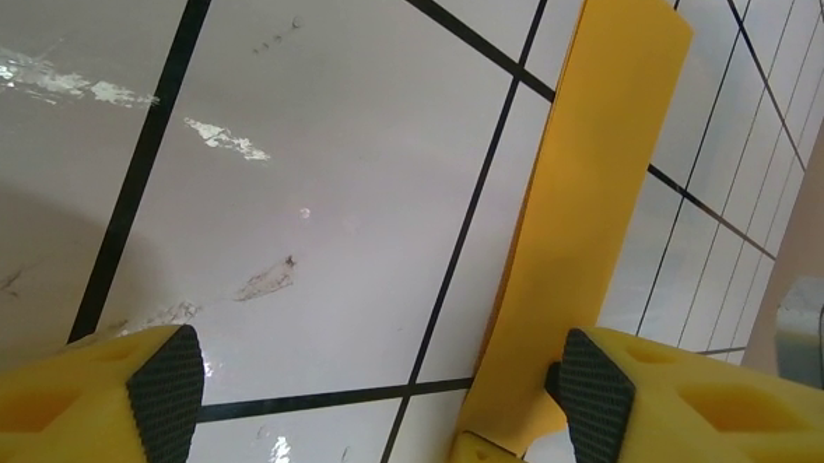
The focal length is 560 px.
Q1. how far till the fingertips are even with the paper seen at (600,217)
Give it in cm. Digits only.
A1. 12.6

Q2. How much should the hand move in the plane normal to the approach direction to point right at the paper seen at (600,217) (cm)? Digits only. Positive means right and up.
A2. (9.3, -5.6)

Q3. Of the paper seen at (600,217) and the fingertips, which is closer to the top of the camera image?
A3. the paper seen at (600,217)

